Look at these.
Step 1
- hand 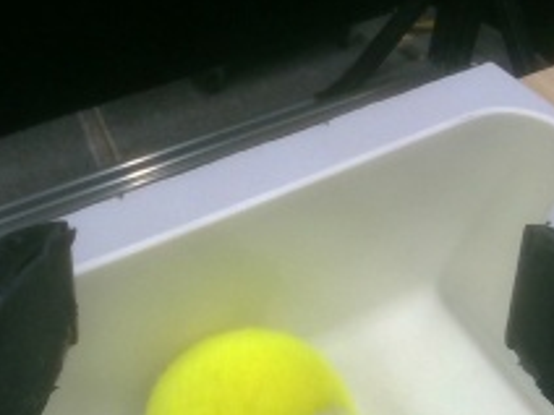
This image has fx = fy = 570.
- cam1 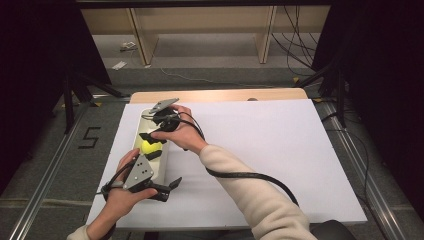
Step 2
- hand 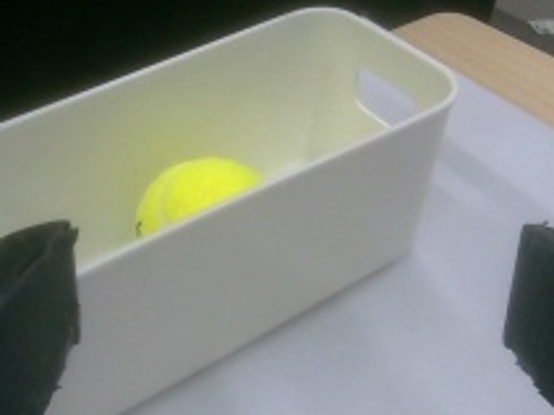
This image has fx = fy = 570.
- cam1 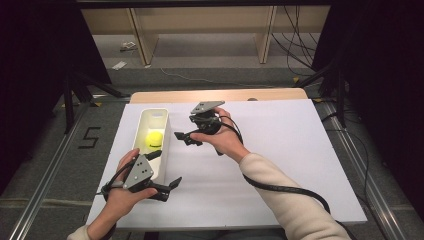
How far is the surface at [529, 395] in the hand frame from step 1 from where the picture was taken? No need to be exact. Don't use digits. twenty-two centimetres
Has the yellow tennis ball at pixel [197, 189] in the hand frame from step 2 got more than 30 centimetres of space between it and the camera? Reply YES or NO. NO
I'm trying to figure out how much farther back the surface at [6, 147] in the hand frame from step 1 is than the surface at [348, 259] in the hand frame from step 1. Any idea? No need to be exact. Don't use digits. one hundred nine centimetres
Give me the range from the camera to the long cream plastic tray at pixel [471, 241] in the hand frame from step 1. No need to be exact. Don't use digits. twenty-three centimetres
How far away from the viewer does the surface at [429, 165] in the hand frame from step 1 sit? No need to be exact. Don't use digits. nineteen centimetres
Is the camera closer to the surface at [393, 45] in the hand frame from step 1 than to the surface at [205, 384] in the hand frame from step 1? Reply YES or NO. NO
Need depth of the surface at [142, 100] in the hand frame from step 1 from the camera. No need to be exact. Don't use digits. one hundred forty-one centimetres
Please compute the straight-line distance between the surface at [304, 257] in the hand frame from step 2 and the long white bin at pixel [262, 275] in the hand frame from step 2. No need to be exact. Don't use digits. two centimetres
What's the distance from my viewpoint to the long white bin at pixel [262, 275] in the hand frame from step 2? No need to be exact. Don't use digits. twenty-two centimetres
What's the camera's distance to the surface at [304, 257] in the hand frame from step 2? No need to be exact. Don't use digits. twenty-three centimetres
